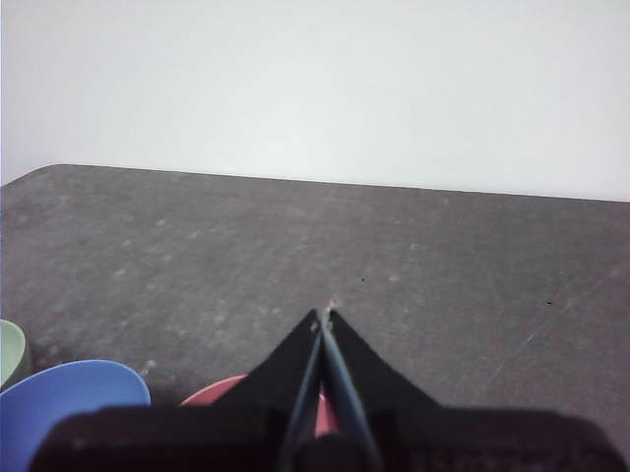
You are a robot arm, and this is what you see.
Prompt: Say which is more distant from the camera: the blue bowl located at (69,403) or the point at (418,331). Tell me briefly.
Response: Looks like the point at (418,331).

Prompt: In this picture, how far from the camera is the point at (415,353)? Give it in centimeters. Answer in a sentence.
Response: I'd estimate 47.9 cm.

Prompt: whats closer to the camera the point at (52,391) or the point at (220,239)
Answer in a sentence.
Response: The closer one is the point at (52,391).

